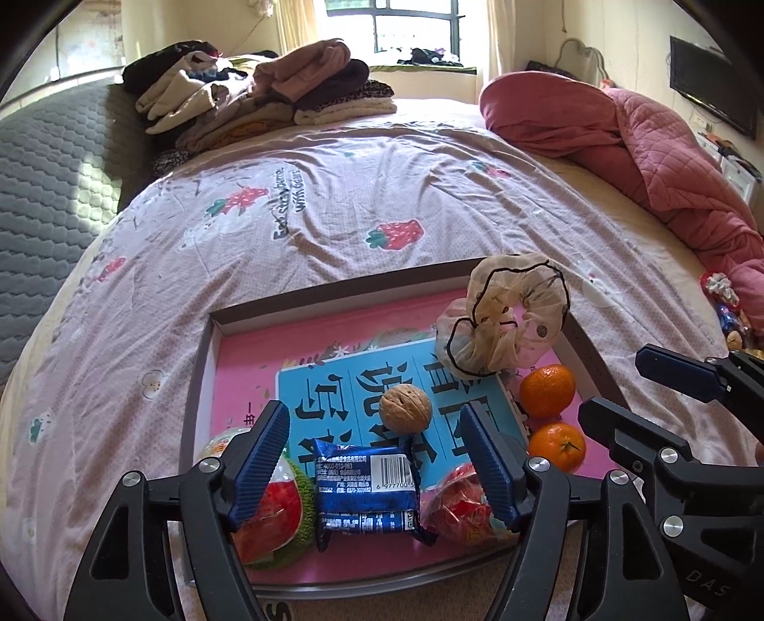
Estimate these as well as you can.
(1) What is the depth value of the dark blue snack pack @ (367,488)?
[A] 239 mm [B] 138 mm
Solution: [B] 138 mm
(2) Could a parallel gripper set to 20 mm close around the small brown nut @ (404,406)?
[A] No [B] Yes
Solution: [A] No
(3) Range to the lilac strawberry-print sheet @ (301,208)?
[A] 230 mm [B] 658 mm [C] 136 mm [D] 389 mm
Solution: [D] 389 mm
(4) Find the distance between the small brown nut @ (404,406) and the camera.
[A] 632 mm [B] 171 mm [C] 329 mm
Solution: [B] 171 mm
